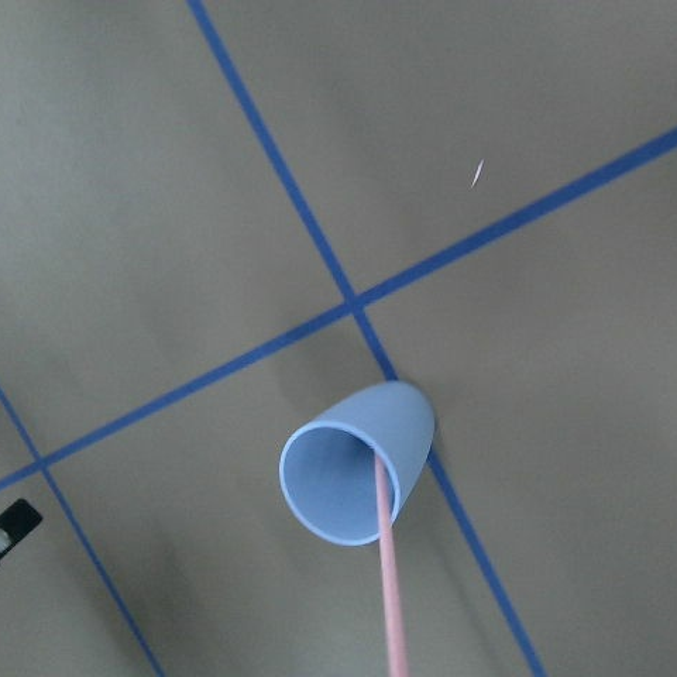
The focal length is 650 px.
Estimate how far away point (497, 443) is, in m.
0.453
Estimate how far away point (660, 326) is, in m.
0.389
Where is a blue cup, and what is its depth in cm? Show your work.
Pixel: (387, 419)
Opposite edges: (300, 520), (424, 397)
Size in the image = sqrt((424 - 300)**2 + (520 - 397)**2) = 175 px
Real size ~ 11.7 cm
Distance = focal length * real size / size in the image = 650 * 11.7 / 175 = 43.5 cm
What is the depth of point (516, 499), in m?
0.459
